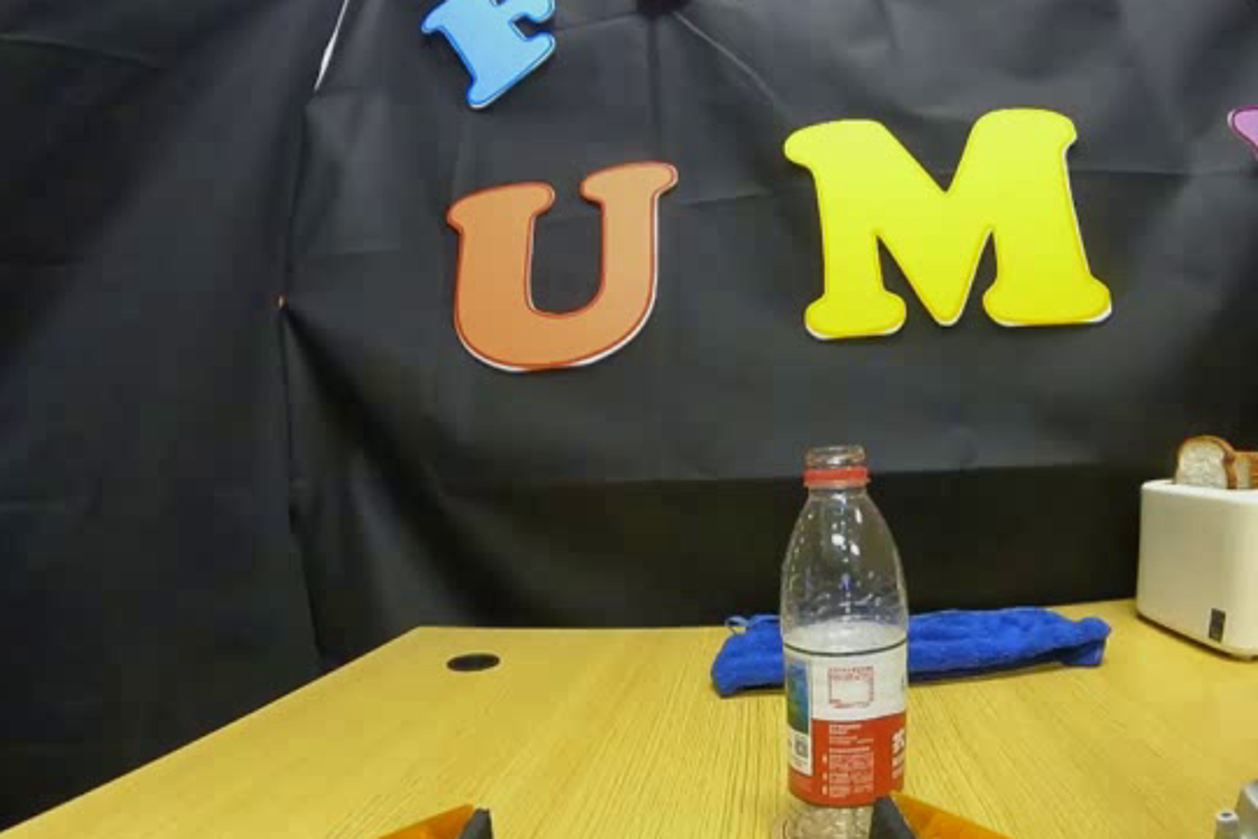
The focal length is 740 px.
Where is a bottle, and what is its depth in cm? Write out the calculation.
Pixel: (839, 562)
Edge pixels: (785, 660), (906, 662)
Apparent span = √((906 - 785)² + (662 - 660)²) = 121 px
True span ≈ 5.2 cm
Depth = focal length · true span / apparent span = 740 · 5.2 / 121 = 31.8 cm
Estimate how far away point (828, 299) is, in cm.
72.6
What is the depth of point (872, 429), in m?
0.73
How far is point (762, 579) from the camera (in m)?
0.77
